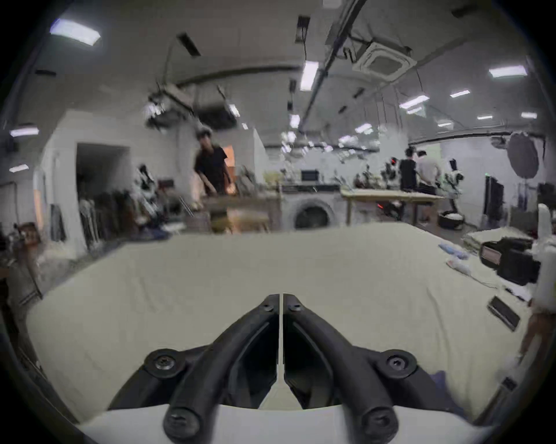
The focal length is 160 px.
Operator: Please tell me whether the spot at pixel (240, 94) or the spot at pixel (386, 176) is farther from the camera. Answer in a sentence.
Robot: Comparing the spot at pixel (240, 94) with the spot at pixel (386, 176), the object at greater depth is the spot at pixel (240, 94).
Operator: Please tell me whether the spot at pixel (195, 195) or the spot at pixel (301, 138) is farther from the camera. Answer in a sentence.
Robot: Comparing the spot at pixel (195, 195) with the spot at pixel (301, 138), the object at greater depth is the spot at pixel (301, 138).
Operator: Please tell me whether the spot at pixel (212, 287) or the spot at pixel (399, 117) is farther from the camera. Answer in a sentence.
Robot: Comparing the spot at pixel (212, 287) with the spot at pixel (399, 117), the object at greater depth is the spot at pixel (399, 117).
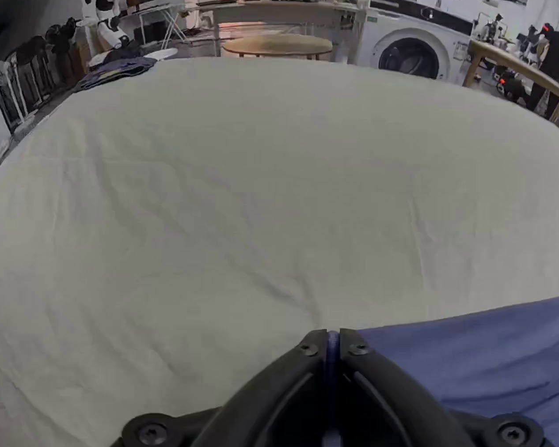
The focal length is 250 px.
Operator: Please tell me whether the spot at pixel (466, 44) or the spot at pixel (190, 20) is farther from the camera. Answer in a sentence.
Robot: Comparing the spot at pixel (466, 44) with the spot at pixel (190, 20), the object at greater depth is the spot at pixel (190, 20).
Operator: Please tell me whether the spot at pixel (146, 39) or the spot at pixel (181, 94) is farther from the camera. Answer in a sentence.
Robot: Comparing the spot at pixel (146, 39) with the spot at pixel (181, 94), the object at greater depth is the spot at pixel (146, 39).
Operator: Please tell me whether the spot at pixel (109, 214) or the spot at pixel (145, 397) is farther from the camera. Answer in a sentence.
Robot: Comparing the spot at pixel (109, 214) with the spot at pixel (145, 397), the object at greater depth is the spot at pixel (109, 214).
